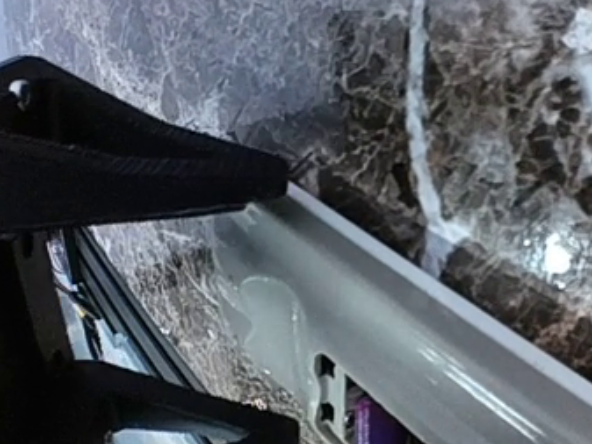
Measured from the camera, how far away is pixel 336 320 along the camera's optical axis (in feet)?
0.353

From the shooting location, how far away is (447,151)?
0.097 m

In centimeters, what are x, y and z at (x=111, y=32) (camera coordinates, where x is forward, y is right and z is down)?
(24.0, -8.0, -7.9)

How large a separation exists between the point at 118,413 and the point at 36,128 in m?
0.088

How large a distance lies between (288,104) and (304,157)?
1.3 cm

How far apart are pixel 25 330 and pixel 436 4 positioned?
5.22 inches

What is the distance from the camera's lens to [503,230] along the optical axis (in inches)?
3.60

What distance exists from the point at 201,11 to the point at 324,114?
2.41 inches

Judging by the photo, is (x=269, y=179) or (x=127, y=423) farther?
(x=127, y=423)

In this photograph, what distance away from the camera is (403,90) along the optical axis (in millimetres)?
102

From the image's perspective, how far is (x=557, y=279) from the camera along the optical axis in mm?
84

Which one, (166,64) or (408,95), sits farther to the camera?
(166,64)

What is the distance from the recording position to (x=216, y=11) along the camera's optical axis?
153 millimetres

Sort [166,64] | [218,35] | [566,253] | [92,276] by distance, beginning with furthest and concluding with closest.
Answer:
[92,276] > [166,64] > [218,35] > [566,253]

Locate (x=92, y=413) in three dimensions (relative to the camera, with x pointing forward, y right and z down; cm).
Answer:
(15.8, -5.8, 5.3)

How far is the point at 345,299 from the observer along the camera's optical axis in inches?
4.18

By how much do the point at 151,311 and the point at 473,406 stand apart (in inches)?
9.29

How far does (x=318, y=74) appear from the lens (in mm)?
122

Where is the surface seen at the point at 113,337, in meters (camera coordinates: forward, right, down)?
(0.411, -0.131, 0.081)

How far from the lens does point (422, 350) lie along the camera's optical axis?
92 mm

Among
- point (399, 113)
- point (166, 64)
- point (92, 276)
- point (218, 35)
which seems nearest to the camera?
point (399, 113)

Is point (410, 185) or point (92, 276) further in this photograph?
point (92, 276)
